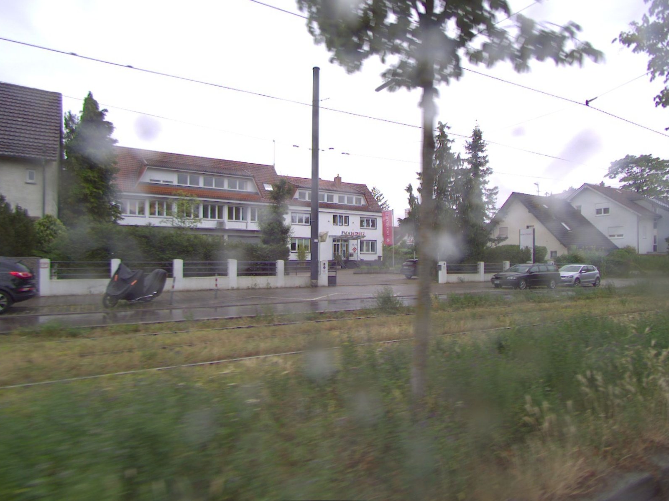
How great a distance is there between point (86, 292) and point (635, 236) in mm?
57872

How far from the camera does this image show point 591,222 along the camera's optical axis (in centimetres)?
5418

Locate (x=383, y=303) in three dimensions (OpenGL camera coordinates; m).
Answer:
(1.49, -1.56, -12.59)

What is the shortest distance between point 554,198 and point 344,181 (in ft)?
87.4

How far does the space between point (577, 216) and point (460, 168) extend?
1119 inches

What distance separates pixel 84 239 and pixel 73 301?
361 centimetres

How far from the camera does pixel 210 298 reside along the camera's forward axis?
15.9 meters

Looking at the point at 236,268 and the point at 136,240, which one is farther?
the point at 236,268

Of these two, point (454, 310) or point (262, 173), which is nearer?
point (454, 310)

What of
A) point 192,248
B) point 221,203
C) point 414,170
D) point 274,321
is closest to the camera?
point 274,321

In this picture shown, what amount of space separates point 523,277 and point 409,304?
46.0 feet

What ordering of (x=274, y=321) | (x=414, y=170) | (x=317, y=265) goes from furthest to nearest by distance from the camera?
1. (x=414, y=170)
2. (x=317, y=265)
3. (x=274, y=321)

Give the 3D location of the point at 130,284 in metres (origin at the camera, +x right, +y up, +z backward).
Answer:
(-6.80, -1.11, -13.55)

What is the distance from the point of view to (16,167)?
63.5ft

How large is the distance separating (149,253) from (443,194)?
1968cm

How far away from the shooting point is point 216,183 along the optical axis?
52.5 metres

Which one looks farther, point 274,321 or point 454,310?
point 454,310

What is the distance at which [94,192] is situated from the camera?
24.7 m

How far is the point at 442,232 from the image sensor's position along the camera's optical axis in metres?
26.8

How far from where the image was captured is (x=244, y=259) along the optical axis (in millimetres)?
20663

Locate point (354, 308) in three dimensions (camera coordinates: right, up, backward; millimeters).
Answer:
(576, -1643, -12060)

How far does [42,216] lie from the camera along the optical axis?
18327 millimetres

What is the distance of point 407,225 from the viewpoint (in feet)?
97.1
